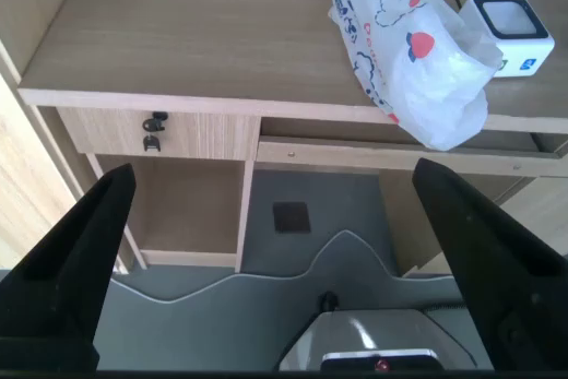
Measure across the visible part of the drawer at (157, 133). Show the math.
True size ≈ 27.1 cm
Edges: (68, 130), (257, 138)
Size in the image = √((257 − 68)² + (138 − 130)²) = 189 px
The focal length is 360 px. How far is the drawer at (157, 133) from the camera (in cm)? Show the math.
Distance from the camera = focal length × true size ÷ size in the image = 360 × 27.1 ÷ 189 = 51.6 cm
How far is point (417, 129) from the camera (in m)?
0.396
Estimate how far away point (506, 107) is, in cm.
47.9
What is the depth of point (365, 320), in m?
0.828
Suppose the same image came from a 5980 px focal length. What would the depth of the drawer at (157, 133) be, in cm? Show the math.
Distance from the camera = focal length × true size ÷ size in the image = 5980 × 27.1 ÷ 189 = 857.4 cm
